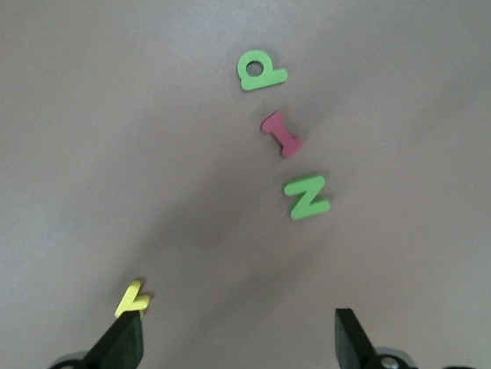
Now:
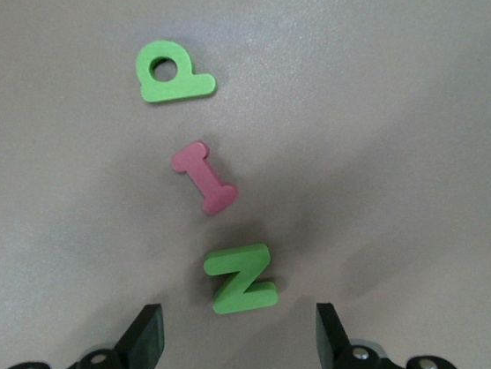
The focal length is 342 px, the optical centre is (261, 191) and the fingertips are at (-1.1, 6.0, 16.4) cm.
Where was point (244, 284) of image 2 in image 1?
[309, 199]
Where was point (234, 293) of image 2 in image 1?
[303, 205]
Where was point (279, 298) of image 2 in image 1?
[331, 206]
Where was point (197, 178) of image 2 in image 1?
[277, 135]
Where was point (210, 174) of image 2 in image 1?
[285, 132]
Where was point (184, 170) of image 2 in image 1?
[269, 131]
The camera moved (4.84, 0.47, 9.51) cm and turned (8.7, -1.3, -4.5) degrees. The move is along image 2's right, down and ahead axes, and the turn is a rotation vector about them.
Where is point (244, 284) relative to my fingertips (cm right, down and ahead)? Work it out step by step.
In image 1: (309, 199)
Lens distortion: small
With the camera's turn undone = (309, 199) rotated by (-8.7, 1.3, 4.5) degrees = (315, 256)
Shift in x = 315 - 244 = 71 px
Pixels from centre = 315 - 261 = 54 px
Depth = (focal length × move right - pixels from centre × move ahead) / shift = (342 × 4.84 - 54 × 9.51) / 71 = (1655.28 - 513.54) / 71 = 1141.74 / 71 = 16.1 cm
Right of the camera = (x - centre x) × depth / focal length = (244 - 261) × 16.1 / 342 = -0.8 cm
Down from the camera = (y - centre y) × depth / focal length = (284 - 191) × 16.1 / 342 = 4.4 cm
From the fingertips = (right, down, depth) - fingertips = (-0.8, 4.4, 16.1) - (-1.1, 6.0, 16.4) = (0.3, -1.6, -0.3) cm
Between the fingers? maybe
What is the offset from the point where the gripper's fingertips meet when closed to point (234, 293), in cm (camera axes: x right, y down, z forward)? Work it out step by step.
In image 1: (303, 205)
Lens distortion: small
With the camera's turn undone = (303, 205) rotated by (-8.7, 1.3, 4.5) degrees = (308, 261)
Shift in x = 308 - 234 = 74 px
Pixels from centre = 308 - 261 = 47 px
Depth = (focal length × move right - pixels from centre × move ahead) / shift = (342 × 4.84 - 47 × 9.51) / 74 = (1655.28 - 446.97) / 74 = 1208.31 / 74 = 16.3 cm
Right of the camera = (x - centre x) × depth / focal length = (234 - 261) × 16.3 / 342 = -1.3 cm
Down from the camera = (y - centre y) × depth / focal length = (293 - 191) × 16.3 / 342 = 4.9 cm
From the fingertips = (right, down, depth) - fingertips = (-1.3, 4.9, 16.3) - (-1.1, 6.0, 16.4) = (-0.2, -1.1, -0.1) cm
Between the fingers? maybe
